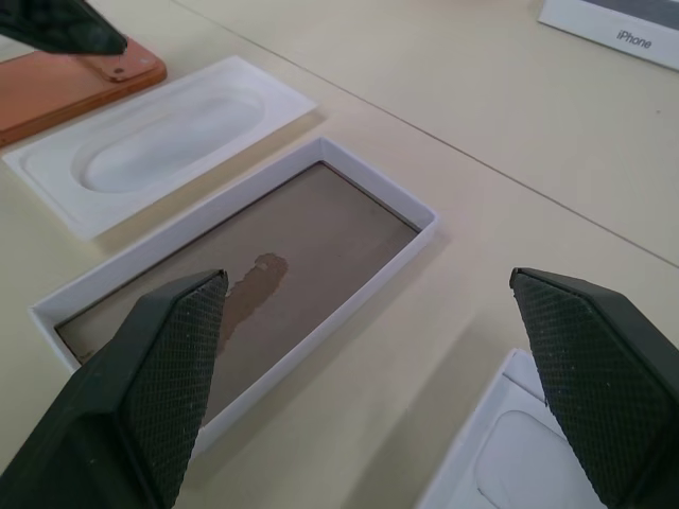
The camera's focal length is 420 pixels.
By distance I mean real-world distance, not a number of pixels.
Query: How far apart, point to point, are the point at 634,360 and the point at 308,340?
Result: Just about 14 centimeters.
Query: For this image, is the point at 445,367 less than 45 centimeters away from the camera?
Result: Yes.
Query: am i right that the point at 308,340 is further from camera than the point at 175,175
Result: No.
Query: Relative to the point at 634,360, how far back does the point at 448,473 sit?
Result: Roughly 10 centimeters farther from the camera.
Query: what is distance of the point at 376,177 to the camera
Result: It's about 25 centimeters away.
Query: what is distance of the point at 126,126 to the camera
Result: It's roughly 28 centimeters from the lens.
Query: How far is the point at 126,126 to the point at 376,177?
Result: Somewhere around 17 centimeters.
